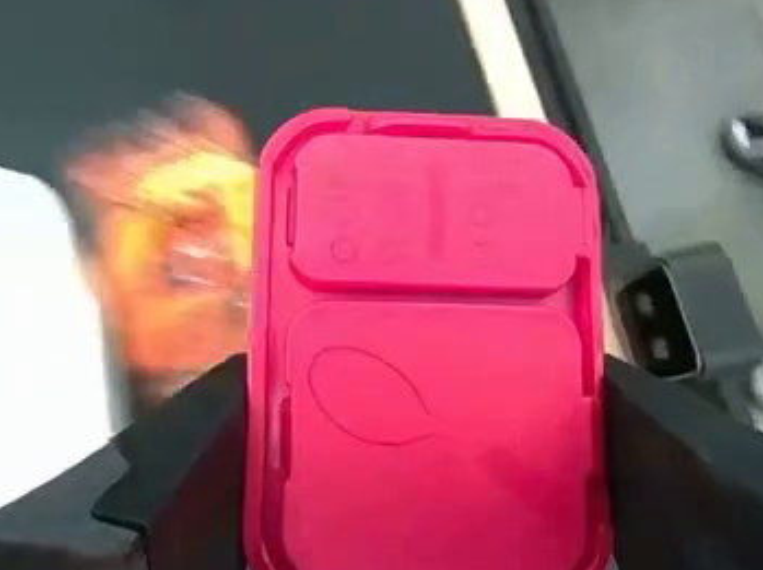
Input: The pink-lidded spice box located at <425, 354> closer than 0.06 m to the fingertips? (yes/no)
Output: Yes
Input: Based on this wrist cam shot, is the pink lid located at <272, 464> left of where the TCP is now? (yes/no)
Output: Yes
